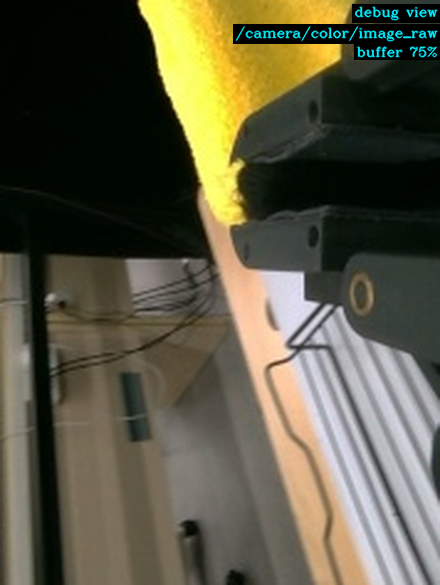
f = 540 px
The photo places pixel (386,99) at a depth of 71 millimetres.
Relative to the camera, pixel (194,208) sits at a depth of 1640 millimetres.
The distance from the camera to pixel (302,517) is 494 millimetres.
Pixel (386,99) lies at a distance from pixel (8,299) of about 1638 millimetres.
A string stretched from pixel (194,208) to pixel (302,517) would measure 1245 millimetres.
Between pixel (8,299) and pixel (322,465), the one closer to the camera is pixel (322,465).
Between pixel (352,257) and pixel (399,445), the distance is 339 millimetres.
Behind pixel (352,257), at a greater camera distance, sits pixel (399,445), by 302 millimetres.
